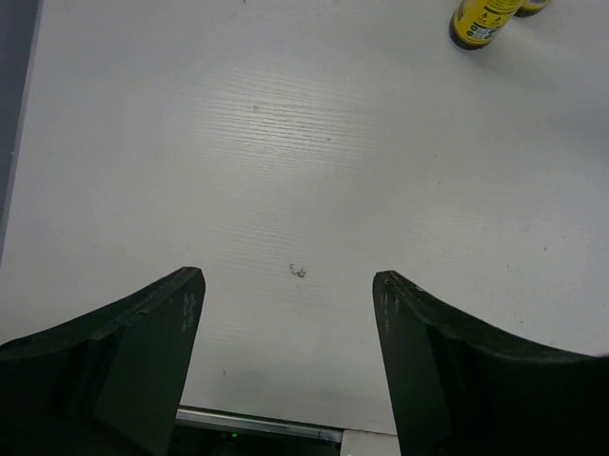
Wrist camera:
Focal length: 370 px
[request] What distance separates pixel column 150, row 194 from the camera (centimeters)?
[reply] Approximately 34.8 centimeters.
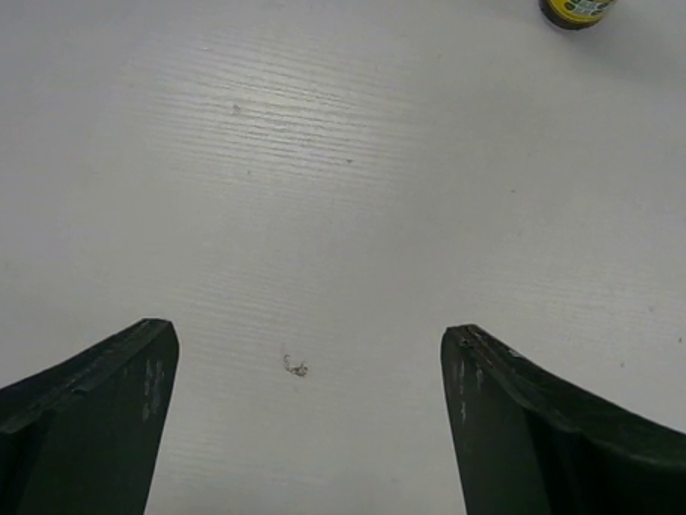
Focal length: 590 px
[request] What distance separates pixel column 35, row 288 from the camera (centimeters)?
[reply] Approximately 34.2 centimeters.
